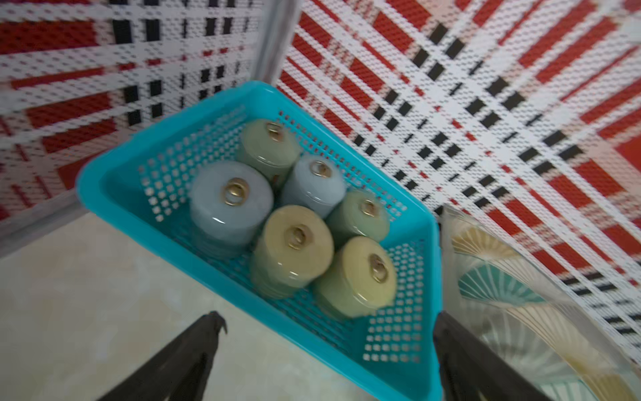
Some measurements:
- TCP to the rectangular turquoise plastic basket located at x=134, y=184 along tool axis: 12.6 centimetres
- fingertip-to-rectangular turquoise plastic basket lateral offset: Left by 17.2 centimetres
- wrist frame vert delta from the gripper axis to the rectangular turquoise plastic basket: Up by 0.6 centimetres
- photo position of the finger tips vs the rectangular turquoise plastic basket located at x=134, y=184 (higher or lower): Lower
